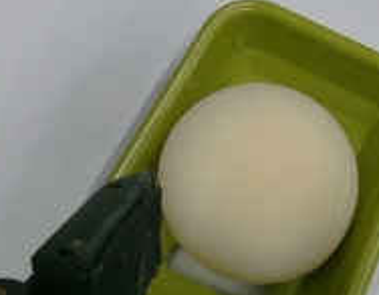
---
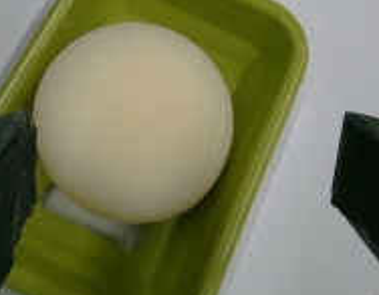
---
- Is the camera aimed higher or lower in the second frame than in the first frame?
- lower
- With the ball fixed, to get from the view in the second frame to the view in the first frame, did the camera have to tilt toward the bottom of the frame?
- no
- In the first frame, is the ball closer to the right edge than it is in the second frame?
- yes
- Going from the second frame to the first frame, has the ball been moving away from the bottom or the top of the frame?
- the top
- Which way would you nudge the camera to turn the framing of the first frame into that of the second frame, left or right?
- right
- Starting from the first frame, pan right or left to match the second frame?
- right
